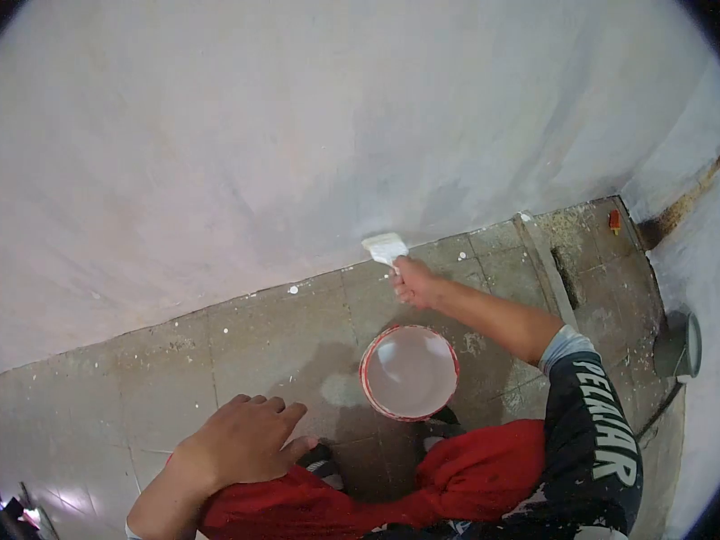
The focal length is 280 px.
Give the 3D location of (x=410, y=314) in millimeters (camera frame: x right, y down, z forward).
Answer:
(130, 116, 704)

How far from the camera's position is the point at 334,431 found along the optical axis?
56.4 centimetres

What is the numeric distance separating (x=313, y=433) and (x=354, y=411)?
0.11 m

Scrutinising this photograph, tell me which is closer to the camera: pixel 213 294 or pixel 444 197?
pixel 444 197

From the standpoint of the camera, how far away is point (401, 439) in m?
0.55

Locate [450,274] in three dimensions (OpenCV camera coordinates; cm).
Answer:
(25.3, 1.3, 74.2)

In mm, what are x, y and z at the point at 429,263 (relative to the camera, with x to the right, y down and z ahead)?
(193, -17, 752)

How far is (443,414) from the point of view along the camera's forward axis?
56.8cm

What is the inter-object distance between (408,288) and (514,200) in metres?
0.49

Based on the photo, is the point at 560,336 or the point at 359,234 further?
the point at 359,234

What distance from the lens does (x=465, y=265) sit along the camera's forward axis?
2.479ft

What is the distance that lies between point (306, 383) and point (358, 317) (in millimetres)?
212

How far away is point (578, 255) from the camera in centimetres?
82.8

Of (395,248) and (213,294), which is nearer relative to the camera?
(395,248)

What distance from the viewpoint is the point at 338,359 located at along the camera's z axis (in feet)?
2.12

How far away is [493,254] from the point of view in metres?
0.77

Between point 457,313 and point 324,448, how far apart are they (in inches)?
17.44

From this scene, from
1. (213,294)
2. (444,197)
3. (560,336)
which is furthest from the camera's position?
(213,294)

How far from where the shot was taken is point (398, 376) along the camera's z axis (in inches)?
24.36

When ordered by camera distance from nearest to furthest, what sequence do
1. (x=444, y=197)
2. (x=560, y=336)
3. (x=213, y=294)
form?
1. (x=560, y=336)
2. (x=444, y=197)
3. (x=213, y=294)

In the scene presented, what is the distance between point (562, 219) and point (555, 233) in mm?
95

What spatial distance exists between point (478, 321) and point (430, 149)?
28.0 cm

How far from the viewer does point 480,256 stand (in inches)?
30.07
